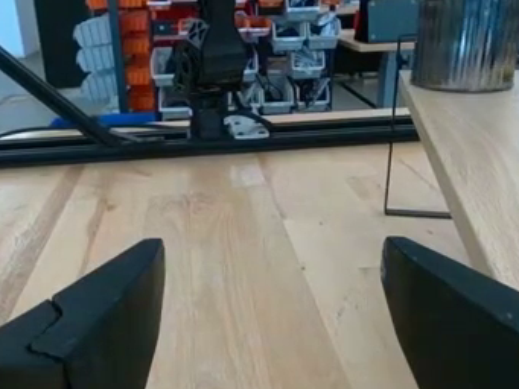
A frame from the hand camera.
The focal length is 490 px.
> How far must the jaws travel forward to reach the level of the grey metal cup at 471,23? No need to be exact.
266 mm
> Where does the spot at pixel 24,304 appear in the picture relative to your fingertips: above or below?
below
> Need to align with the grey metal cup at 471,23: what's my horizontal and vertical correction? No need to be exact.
165 mm to the right / 32 mm up
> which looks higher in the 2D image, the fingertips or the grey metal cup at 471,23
the grey metal cup at 471,23
